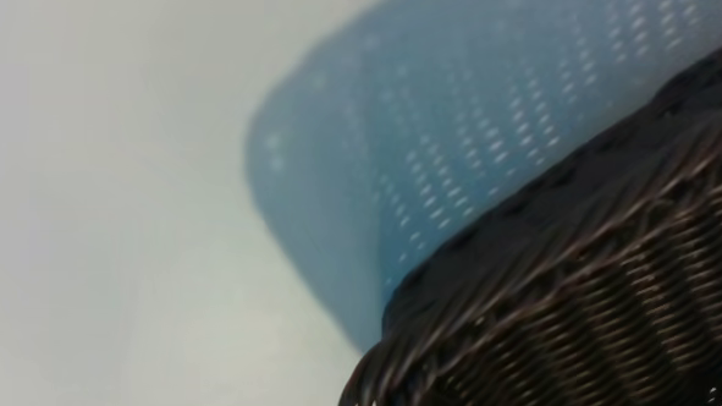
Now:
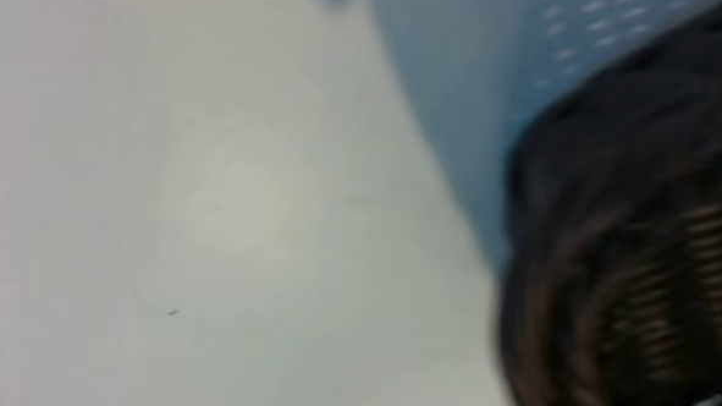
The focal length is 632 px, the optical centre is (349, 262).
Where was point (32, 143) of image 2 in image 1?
[35, 310]
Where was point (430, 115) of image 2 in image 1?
[325, 249]
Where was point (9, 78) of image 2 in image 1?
[16, 269]
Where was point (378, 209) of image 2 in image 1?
[299, 320]
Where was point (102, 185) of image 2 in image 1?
[88, 332]
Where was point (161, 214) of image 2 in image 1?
[135, 347]
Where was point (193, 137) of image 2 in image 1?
[152, 289]
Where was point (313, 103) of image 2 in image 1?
[236, 253]
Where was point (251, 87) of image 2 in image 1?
[189, 249]
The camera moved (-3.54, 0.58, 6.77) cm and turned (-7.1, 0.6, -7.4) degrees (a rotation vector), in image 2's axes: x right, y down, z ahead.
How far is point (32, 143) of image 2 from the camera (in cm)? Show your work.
Same point in image 1: (35, 310)
Lens distortion: small
With the camera's turn undone = (35, 310) rotated by (7.1, -0.6, 7.4) degrees = (27, 190)
Shift in y = 190 - 143 = 47 px
Pixels from centre = 190 - 262 = -72 px
Depth = (focal length * move down - pixels from centre * move ahead) / shift = (632 * 0.58 - (-72) * 6.77) / 47 = (366.56 - (-487.44)) / 47 = 854 / 47 = 18.2 cm
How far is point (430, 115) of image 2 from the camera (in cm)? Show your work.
Same point in image 1: (325, 249)
Lens distortion: small
With the camera's turn undone = (325, 249) rotated by (7.1, -0.6, 7.4) degrees = (325, 167)
Shift in x = 325 - 430 = -105 px
Pixels from centre = 325 - 349 = -24 px
Depth = (focal length * move right - pixels from centre * move ahead) / shift = (632 * (-3.54) - (-24) * 6.77) / (-105) = (-2237.28 - (-162.48)) / (-105) = -2074.8 / (-105) = 19.8 cm
